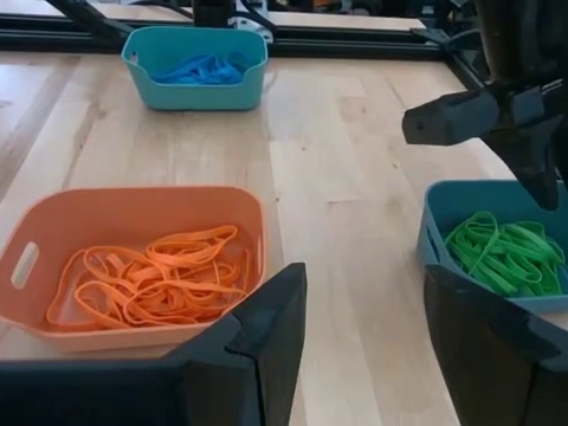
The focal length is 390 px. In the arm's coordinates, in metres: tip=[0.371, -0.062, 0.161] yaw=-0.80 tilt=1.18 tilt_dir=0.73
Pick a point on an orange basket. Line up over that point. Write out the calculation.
Orange basket: pixel (19, 238)
Going straight down, the gripper lands: below the image
Error right in the image: about -0.193 m
Error up in the image: about 0.094 m
Image right, in the arm's axes = (cos(yaw), sin(yaw)) = (cos(-0.80), sin(-0.80)) = (0.697, -0.717)
Image up, in the arm's axes = (-sin(yaw), cos(yaw)) = (0.717, 0.697)
Move = error right * image right + error up * image up = -0.193 * (0.697, -0.717) + 0.094 * (0.717, 0.697) = (-0.067, 0.204) m
Target = tip + move = (0.371, -0.062) + (-0.067, 0.204) = (0.304, 0.142) m
Distance to move = sqrt((-0.067)^2 + 0.204^2) = 0.215 m
Lined up already (within 0.02 m)? 0.215 >= 0.02, so no
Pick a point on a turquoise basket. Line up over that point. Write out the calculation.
Turquoise basket: pixel (198, 92)
Going straight down, the gripper lands: below the image
Error right in the image: about -0.146 m
Error up in the image: about 0.337 m
Image right, in the arm's axes = (cos(yaw), sin(yaw)) = (cos(-0.80), sin(-0.80)) = (0.697, -0.717)
Image up, in the arm's axes = (-sin(yaw), cos(yaw)) = (0.717, 0.697)
Move = error right * image right + error up * image up = -0.146 * (0.697, -0.717) + 0.337 * (0.717, 0.697) = (0.140, 0.340) m
Target = tip + move = (0.371, -0.062) + (0.140, 0.340) = (0.511, 0.278) m
Distance to move = sqrt(0.140^2 + 0.340^2) = 0.368 m
Lined up already (within 0.02 m)? 0.368 >= 0.02, so no
